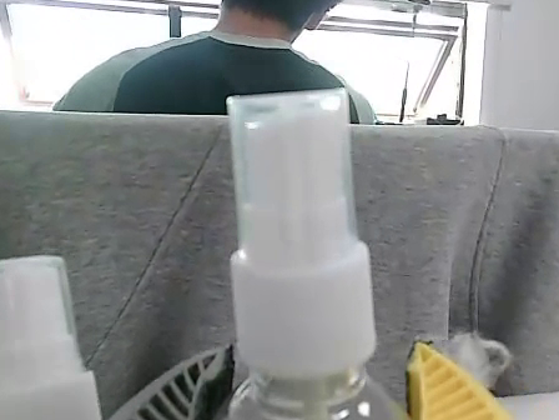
nearest pick (the spot at pixel x=391, y=46, the spot at pixel x=322, y=415) - The spot at pixel x=322, y=415.
nearest pick (the spot at pixel x=71, y=0, the spot at pixel x=421, y=240) - The spot at pixel x=421, y=240.
distance from camera to the spot at pixel x=15, y=60 - 2.09 m.
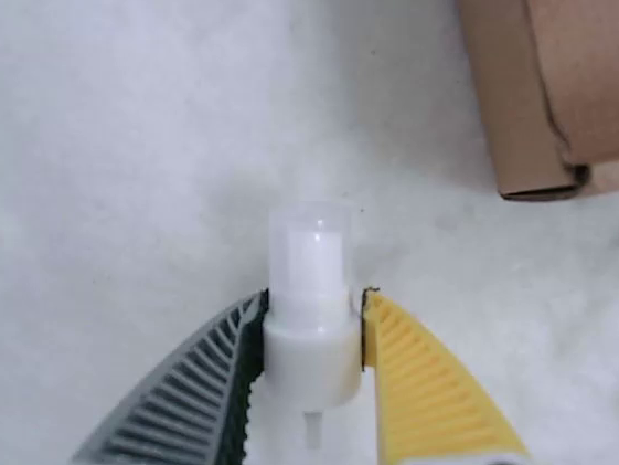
nearest pick (the spot at pixel x=572, y=173, the spot at pixel x=490, y=285) - The spot at pixel x=572, y=173.
distance from camera to the spot at pixel x=4, y=389 - 0.16 m.
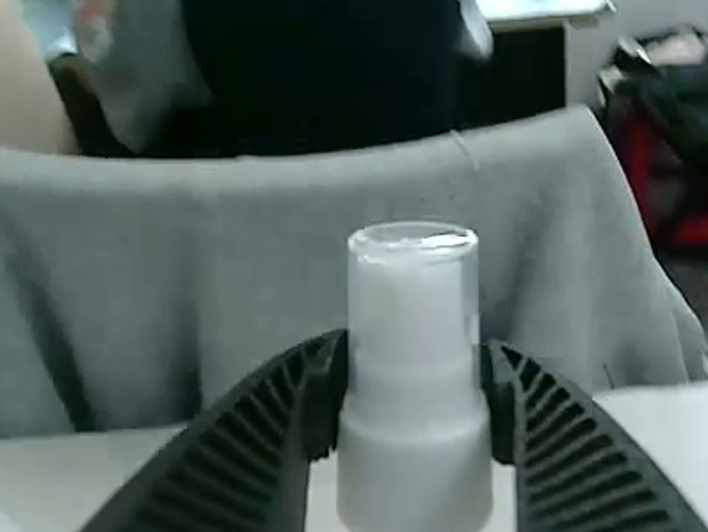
nearest pick (the spot at pixel x=280, y=63, the spot at pixel x=207, y=354) - The spot at pixel x=207, y=354.
distance from camera to the spot at pixel x=262, y=470 - 0.10 m.
